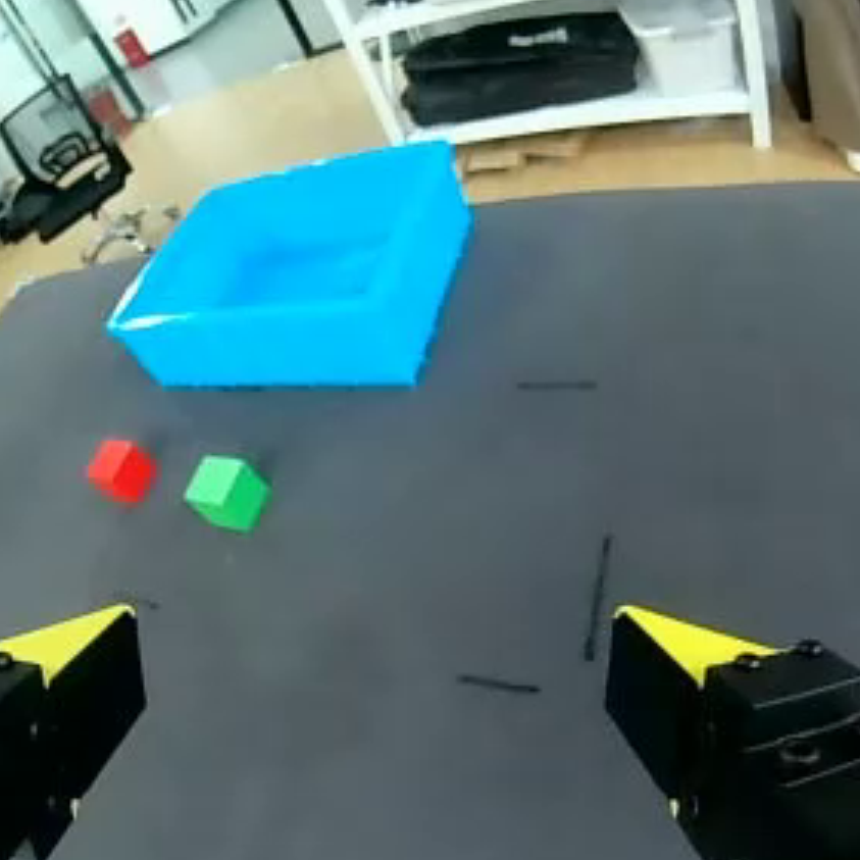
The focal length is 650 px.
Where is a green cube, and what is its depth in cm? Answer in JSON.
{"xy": [231, 494], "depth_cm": 34.9}
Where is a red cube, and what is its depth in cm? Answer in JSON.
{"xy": [120, 469], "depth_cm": 40.4}
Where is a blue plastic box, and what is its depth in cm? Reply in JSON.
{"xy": [304, 276], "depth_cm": 50.7}
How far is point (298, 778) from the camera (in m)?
0.253
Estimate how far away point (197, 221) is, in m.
0.500
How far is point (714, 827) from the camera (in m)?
0.064
